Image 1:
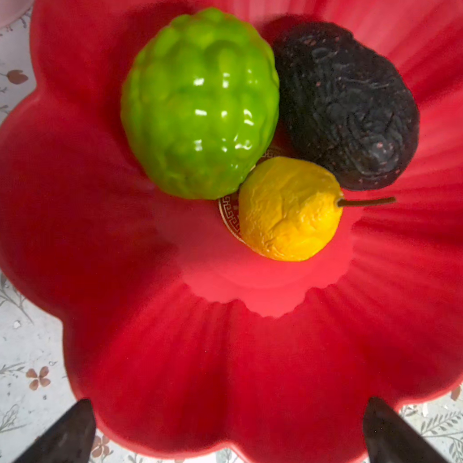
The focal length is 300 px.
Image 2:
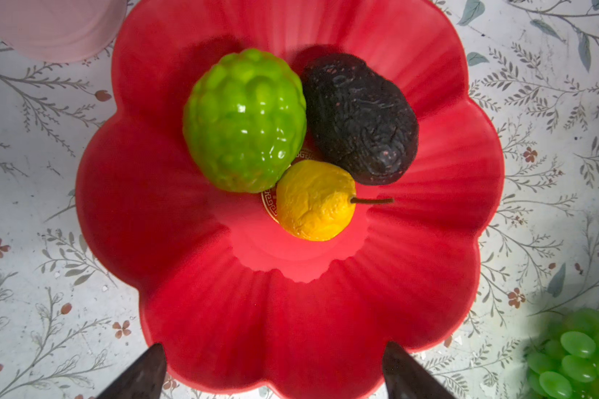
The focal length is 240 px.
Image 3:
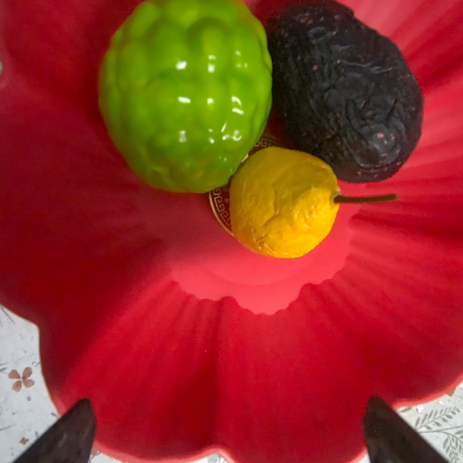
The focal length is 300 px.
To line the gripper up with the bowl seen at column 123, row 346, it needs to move 1.9 in left.
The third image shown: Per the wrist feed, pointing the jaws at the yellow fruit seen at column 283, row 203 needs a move up.
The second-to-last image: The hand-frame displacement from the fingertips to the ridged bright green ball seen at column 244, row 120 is 0.4 in left, 2.9 in up and 2.3 in forward.
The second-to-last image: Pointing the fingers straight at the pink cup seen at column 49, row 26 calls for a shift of 4.9 in left and 4.6 in up.
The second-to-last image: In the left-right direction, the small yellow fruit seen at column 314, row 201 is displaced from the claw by 1.0 in right.
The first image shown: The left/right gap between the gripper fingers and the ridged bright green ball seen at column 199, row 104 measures 0.3 in left.
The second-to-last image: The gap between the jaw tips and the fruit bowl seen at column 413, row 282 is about 5.4 in.
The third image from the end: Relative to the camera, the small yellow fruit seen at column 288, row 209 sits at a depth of 5.3 in.
